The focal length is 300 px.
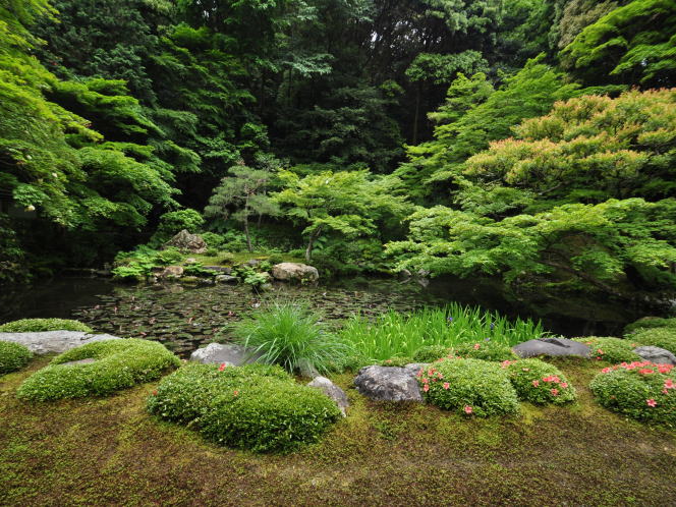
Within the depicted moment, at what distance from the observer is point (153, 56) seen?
1240cm

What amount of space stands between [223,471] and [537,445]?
1888 millimetres

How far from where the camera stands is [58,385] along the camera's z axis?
2.06 metres

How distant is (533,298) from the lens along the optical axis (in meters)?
8.39

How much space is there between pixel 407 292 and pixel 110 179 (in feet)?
34.8

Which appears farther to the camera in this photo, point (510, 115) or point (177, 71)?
point (177, 71)

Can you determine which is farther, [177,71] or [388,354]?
[177,71]

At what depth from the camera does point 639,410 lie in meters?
2.22

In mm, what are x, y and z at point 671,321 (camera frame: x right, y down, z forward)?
(5098, 1038, 4680)

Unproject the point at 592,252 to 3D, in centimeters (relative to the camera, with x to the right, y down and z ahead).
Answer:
(408, -1, 489)

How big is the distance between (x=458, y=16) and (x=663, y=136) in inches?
659

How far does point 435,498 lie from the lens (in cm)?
146

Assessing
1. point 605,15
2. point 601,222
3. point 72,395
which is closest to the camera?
point 72,395

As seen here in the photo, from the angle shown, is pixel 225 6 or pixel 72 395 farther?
pixel 225 6

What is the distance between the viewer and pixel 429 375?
8.09 feet

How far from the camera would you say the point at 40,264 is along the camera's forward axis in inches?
360

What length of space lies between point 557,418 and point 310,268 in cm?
927

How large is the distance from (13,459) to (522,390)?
328cm

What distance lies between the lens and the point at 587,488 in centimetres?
157

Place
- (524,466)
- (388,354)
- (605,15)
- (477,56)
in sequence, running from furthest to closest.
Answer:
(477,56) → (605,15) → (388,354) → (524,466)

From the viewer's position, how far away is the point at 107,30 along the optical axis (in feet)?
37.4

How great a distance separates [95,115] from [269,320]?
12.9 metres

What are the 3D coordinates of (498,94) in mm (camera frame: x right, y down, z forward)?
(4863, -4836, 9198)
